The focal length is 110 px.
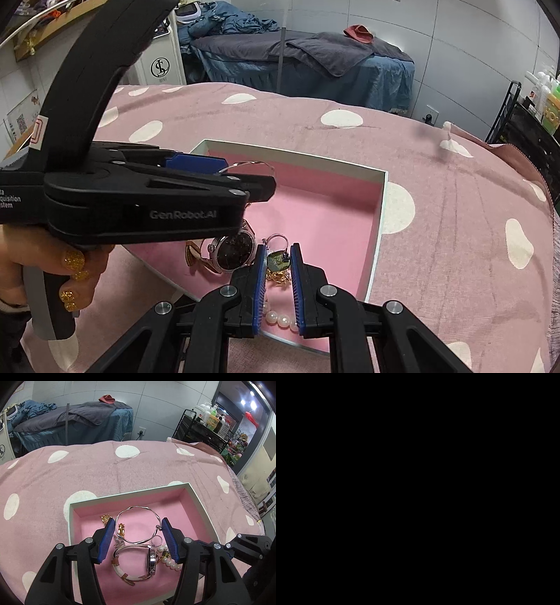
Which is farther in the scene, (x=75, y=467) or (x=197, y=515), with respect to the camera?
(x=75, y=467)

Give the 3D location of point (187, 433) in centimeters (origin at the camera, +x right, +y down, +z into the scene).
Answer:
(36.4, -43.0, 63.3)

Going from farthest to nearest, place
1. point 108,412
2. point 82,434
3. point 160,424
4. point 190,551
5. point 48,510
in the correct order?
point 160,424 > point 82,434 > point 108,412 > point 48,510 > point 190,551

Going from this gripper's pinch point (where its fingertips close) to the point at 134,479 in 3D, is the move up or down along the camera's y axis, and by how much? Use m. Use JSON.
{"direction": "up", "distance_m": 0.061}

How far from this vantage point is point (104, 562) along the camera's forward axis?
124mm

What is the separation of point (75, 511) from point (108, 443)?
24.4cm

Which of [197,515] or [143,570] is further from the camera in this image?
[197,515]

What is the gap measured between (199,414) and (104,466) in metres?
0.86

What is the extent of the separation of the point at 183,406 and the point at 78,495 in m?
1.26

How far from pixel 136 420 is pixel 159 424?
0.27 metres

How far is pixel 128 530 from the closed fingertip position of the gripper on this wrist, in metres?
0.04

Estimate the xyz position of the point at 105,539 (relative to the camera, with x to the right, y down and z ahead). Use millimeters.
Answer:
(-28, 42, 83)

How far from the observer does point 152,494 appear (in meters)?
0.17

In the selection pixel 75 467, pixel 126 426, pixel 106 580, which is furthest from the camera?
pixel 126 426

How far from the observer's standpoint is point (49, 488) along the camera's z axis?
0.537ft

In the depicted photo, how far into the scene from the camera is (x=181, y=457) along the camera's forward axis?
29.8 cm

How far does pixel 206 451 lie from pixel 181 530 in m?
0.42

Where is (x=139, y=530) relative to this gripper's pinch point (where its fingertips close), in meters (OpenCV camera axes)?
(0.003, 0.028, 0.033)

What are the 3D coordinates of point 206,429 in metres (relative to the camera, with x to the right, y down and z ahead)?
(0.497, -0.453, 0.550)

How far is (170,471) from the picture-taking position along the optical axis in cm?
25.6

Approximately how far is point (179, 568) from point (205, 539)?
0.218ft

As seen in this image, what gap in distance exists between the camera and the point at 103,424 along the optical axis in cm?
55.5

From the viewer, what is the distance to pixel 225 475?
308 mm

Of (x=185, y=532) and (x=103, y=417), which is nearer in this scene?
(x=185, y=532)

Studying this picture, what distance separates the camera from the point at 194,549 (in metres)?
0.06

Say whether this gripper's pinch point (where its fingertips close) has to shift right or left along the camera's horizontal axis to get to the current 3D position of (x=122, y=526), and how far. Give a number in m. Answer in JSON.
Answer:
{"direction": "left", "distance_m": 0.023}

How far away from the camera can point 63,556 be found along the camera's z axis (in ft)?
0.17
